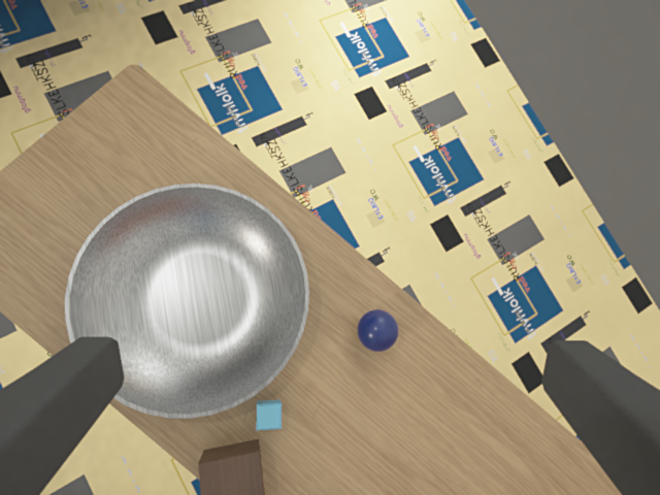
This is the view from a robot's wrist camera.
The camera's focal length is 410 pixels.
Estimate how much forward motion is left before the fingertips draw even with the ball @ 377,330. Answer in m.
~0.236 m

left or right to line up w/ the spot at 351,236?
right

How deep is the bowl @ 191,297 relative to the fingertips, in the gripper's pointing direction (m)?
~0.252 m

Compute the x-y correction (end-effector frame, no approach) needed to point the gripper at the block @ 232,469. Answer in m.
left 0.074 m; down 0.203 m

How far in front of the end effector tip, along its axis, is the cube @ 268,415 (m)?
~0.203 m

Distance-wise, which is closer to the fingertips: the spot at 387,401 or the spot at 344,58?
the spot at 387,401

